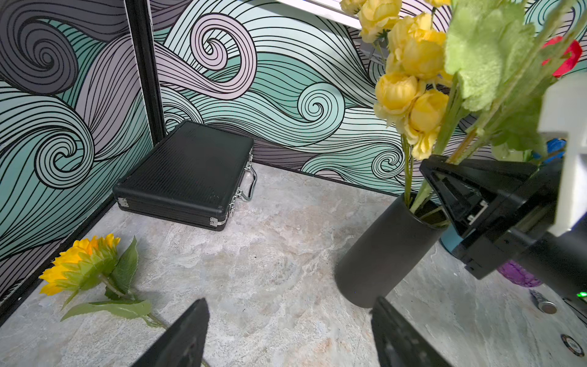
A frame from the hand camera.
### If the leaf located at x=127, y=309 is struck on the side facing toward the vase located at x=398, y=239, which way does it get knocked from the camera's view, left or right?
left

### When the vase and the leaf are slid together sideways, which edge of the leaf makes contact, right or left?
right

### With a gradient filter shading the upper part of the frame, which of the vase or the leaf receives heavier shading?
the vase

